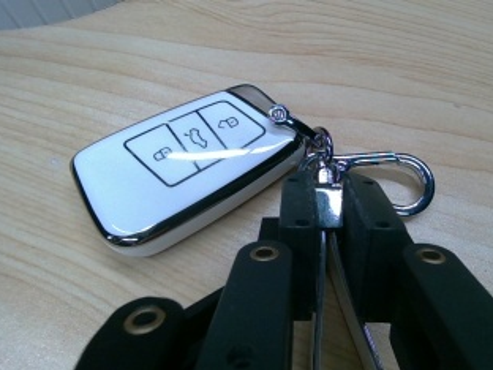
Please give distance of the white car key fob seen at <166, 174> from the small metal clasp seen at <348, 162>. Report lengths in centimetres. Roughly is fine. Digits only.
5

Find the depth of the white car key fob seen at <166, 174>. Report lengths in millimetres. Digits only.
102

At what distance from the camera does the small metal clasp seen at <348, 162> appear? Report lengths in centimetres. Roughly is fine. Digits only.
10

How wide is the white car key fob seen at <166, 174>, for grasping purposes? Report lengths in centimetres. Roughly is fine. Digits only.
6

